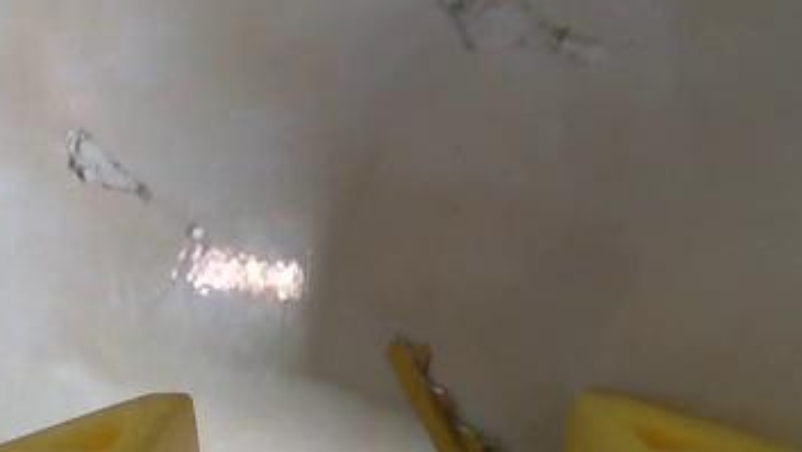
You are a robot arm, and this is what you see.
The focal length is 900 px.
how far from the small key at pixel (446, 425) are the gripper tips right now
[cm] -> about 0.9 cm
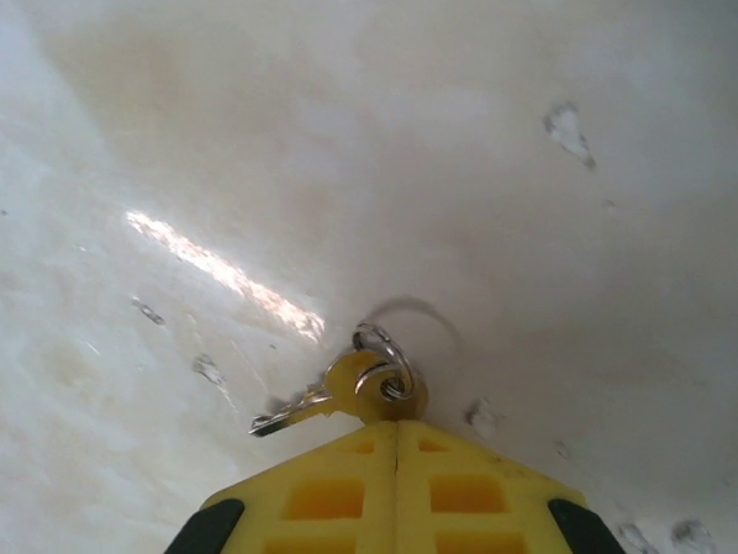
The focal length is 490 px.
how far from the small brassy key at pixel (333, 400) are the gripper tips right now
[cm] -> about 1.5 cm
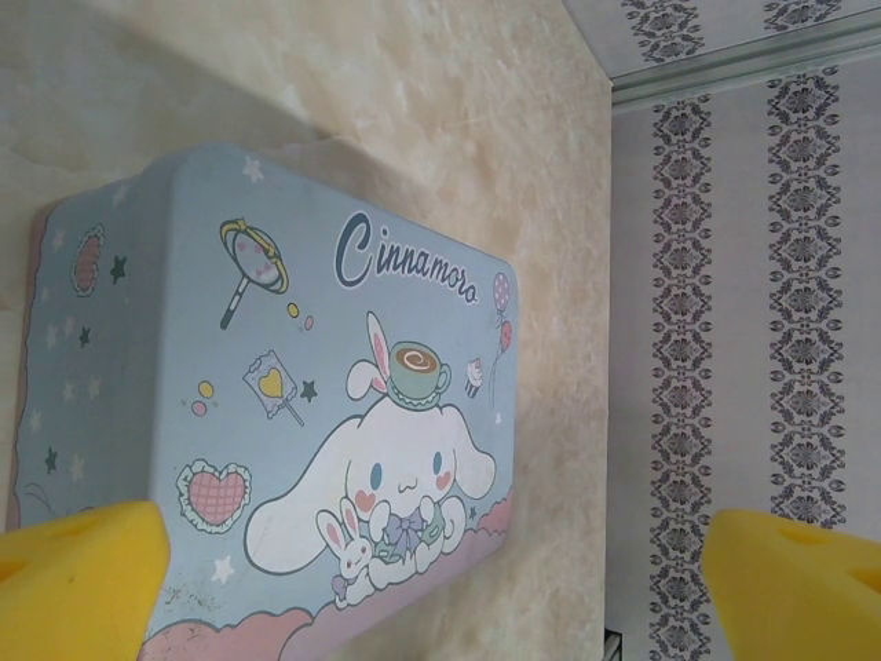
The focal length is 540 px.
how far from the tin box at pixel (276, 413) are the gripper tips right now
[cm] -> about 5.8 cm
